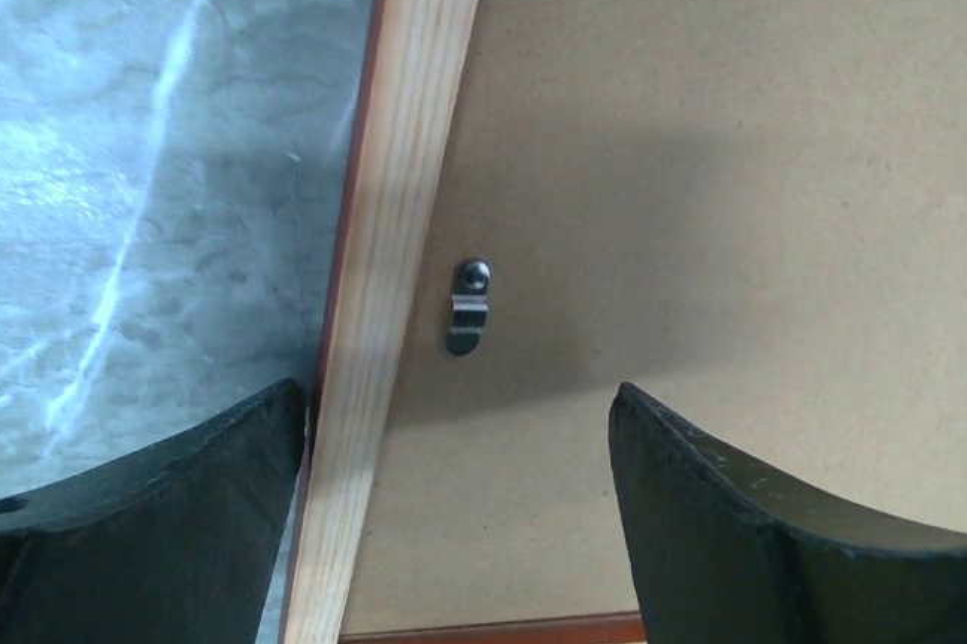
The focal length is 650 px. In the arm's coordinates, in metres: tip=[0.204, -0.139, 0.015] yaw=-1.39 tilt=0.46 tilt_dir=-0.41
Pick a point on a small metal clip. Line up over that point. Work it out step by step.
Small metal clip: at (470, 282)
Where the gripper would land: (446, 372)
Offset right in the image ≈ 0.005 m
Offset up in the image ≈ 0.024 m
Image right, in the arm's axes = (cos(yaw), sin(yaw)) = (cos(-1.39), sin(-1.39)) = (0.180, -0.984)
Image up, in the arm's axes = (-sin(yaw), cos(yaw)) = (0.984, 0.180)
Move = offset right × image right + offset up × image up = 0.005 × (0.180, -0.984) + 0.024 × (0.984, 0.180) = (0.025, -0.001) m
Goal = tip + move = (0.204, -0.139) + (0.025, -0.001) = (0.229, -0.140) m
Distance to move = √(0.025² + (-0.001)²) = 0.025 m
Lined up before the move (within 0.02 m)? 0.025 ≥ 0.02, so no
